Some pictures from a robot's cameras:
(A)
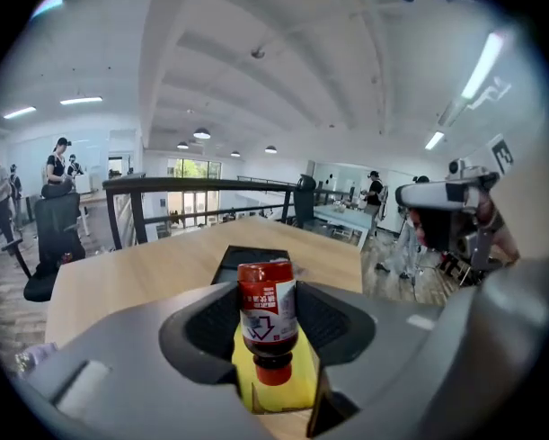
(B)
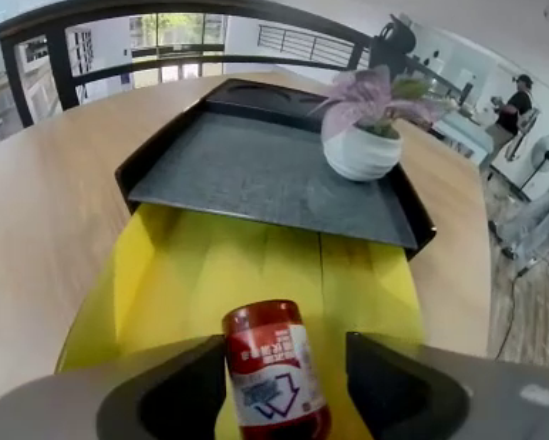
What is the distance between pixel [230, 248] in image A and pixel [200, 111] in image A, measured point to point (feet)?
A string stretched from pixel [230, 248] in image A to pixel [200, 111] in image A would measure 20.7 feet.
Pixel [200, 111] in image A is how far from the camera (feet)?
Looking through the camera, pixel [200, 111] in image A is about 13.2 feet away.
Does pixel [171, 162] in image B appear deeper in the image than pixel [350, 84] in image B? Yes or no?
yes
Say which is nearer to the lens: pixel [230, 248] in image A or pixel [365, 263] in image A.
Between pixel [230, 248] in image A and pixel [365, 263] in image A, the one that comes first in depth is pixel [230, 248] in image A.
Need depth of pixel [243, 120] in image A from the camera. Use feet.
Relative to the camera, pixel [243, 120] in image A sits at a depth of 17.1 feet.
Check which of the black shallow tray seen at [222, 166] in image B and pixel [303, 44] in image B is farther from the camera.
Of the black shallow tray seen at [222, 166] in image B and pixel [303, 44] in image B, the one with the larger depth is pixel [303, 44] in image B.
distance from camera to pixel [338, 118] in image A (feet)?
From the look of it, pixel [338, 118] in image A is 13.7 feet from the camera.
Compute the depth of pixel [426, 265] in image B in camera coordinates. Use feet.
The scene depth at pixel [426, 265] in image B is 0.7 feet.
